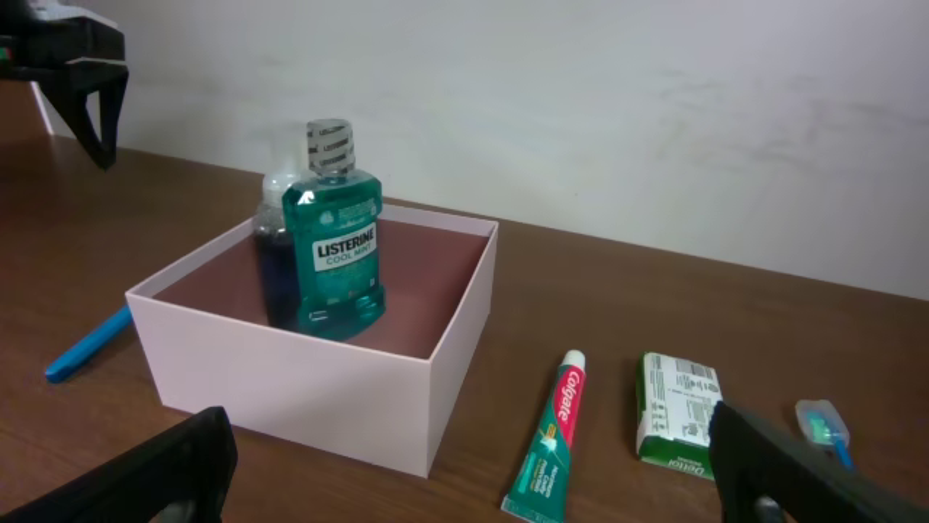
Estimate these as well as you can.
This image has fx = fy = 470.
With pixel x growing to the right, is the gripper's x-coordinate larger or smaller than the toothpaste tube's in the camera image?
Smaller.

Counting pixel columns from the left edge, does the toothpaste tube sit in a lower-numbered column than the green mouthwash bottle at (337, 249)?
No.

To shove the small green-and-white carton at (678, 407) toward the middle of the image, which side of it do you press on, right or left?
Right.

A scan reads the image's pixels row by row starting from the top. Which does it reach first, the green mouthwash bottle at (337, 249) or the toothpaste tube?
The green mouthwash bottle.

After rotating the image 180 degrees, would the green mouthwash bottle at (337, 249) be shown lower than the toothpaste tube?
Yes.

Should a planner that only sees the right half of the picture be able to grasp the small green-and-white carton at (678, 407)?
Yes.

